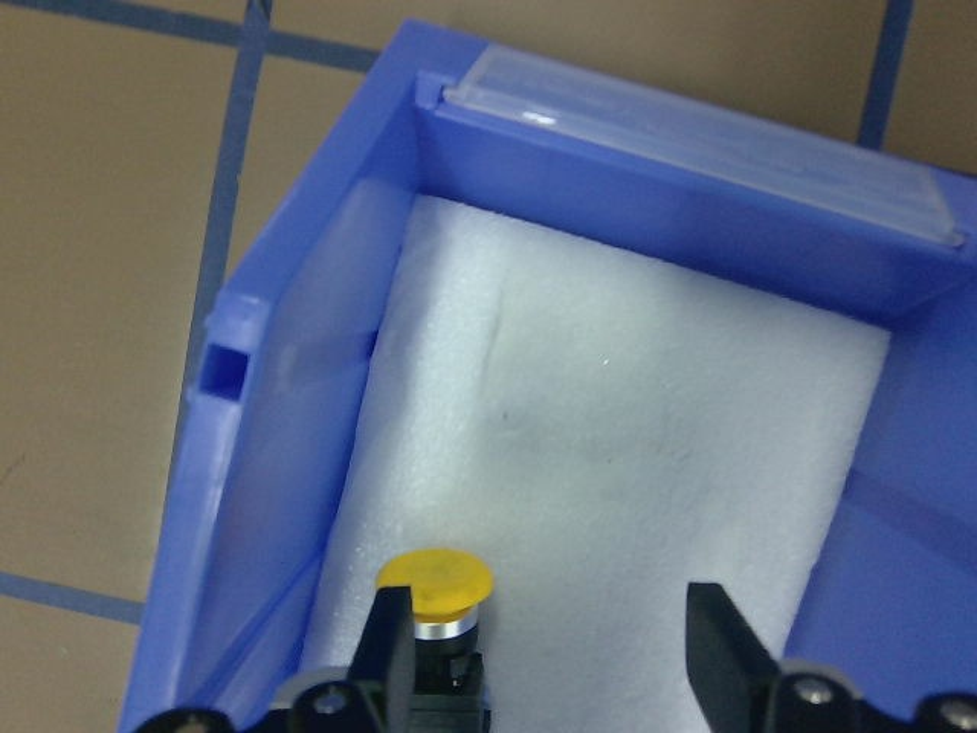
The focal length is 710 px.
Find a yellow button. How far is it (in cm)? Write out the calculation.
Pixel: (449, 581)
Edges: (377, 585), (492, 585)
Size in pixels = 492 - 377 = 115 px
Actual size ≈ 3.8 cm
Distance from the camera = focal length × actual size / size in pixels = 710 × 3.8 / 115 = 23.5 cm
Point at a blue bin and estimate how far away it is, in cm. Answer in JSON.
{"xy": [822, 222], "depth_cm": 20.9}
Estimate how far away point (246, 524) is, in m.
0.170
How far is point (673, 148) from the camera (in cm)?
20.7
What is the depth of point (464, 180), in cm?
23.7
